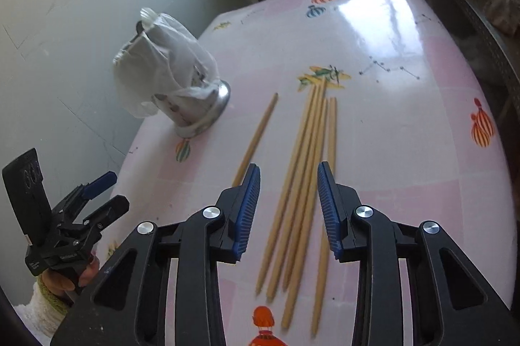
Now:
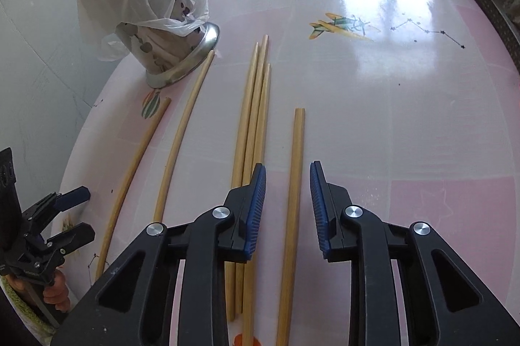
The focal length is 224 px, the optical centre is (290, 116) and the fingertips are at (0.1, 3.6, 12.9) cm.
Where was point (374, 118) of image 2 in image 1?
[342, 149]
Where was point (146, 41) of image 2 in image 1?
[174, 104]
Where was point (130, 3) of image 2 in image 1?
[159, 79]
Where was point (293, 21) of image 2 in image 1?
[285, 76]
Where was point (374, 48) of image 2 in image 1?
[345, 93]
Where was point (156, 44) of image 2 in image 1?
[183, 106]
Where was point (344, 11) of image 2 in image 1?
[323, 62]
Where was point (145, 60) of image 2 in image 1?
[174, 117]
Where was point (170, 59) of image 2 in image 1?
[194, 115]
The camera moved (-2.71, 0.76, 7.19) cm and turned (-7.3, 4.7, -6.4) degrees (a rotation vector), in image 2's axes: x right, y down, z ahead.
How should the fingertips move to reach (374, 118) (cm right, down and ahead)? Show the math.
In image 1: (342, 149)
Lens distortion: small
Corrected for the turn = (342, 149) rotated by (7.3, -4.7, 6.4) degrees = (320, 124)
Shift in x = 320 - 374 = -54 px
Pixels from centre = 320 - 290 = 30 px
Depth = (focal length * move right - pixels from centre * move ahead) / shift = (224 * (-2.71) - 30 * 7.19) / (-54) = (-607.04 - 215.7) / (-54) = -822.74 / (-54) = 15.2 cm
Right of the camera: about 6.0 cm
Down from the camera: about 0.1 cm
Offset = (right, down, depth) - fingertips = (6.0, 0.1, 15.2) - (0.1, 3.6, 12.9) = (5.9, -3.5, 2.3) cm
Between the fingers? no
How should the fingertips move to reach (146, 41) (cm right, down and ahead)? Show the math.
In image 1: (174, 104)
Lens distortion: too large to triangulate
Depth by eye: about 18.9 cm
Right of the camera: about -15.1 cm
Down from the camera: about -7.9 cm
Offset = (right, down, depth) - fingertips = (-15.1, -7.9, 18.9) - (0.1, 3.6, 12.9) = (-15.2, -11.5, 6.0) cm
Between the fingers? no
